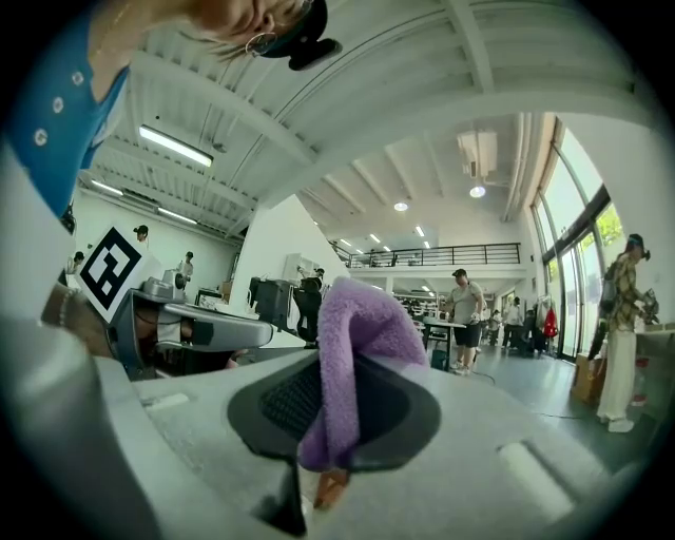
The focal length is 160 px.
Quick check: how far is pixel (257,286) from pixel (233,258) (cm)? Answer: 284 cm.
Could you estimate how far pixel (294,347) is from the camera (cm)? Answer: 116 cm.
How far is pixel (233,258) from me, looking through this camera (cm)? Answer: 461 cm.
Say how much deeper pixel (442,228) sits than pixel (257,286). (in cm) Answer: 273 cm.
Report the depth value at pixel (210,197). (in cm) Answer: 301 cm.
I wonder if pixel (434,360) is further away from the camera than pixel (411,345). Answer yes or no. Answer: Yes.
